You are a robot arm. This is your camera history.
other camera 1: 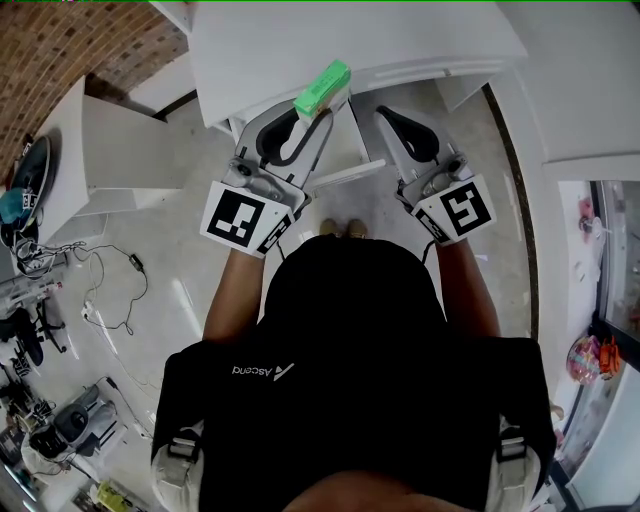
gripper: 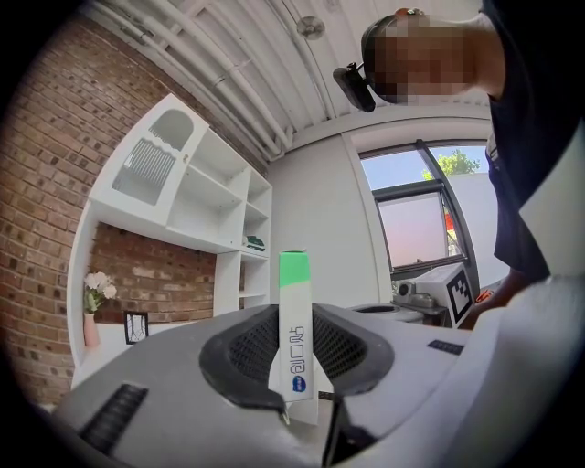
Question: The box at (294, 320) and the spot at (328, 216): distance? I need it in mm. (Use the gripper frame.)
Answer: Around 1220 millimeters

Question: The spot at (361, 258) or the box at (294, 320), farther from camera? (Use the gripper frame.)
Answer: The spot at (361, 258)

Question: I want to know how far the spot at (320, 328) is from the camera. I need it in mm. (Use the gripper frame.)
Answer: Around 85 millimeters

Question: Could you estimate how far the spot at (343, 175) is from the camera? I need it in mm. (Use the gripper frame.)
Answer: Around 1322 millimeters

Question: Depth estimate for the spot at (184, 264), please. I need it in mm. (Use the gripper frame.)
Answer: Around 722 millimeters

